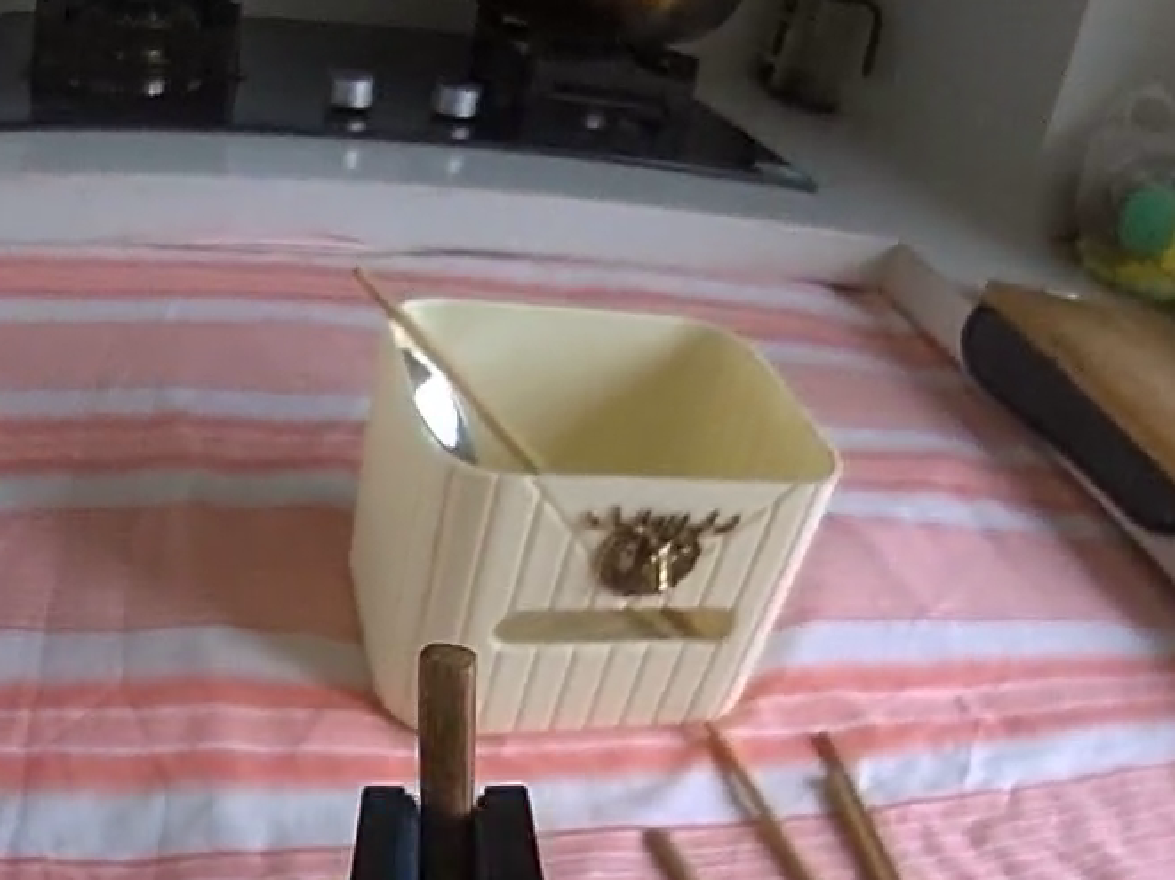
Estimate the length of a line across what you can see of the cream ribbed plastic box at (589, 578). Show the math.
Real span ≈ 18.0 cm
Edge pixels: (578, 728), (610, 311)
Apparent span = √((610 − 578)² + (728 − 311)²) = 418 px
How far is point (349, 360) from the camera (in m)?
0.638
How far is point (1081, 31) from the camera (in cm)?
86.1
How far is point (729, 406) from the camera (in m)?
0.466
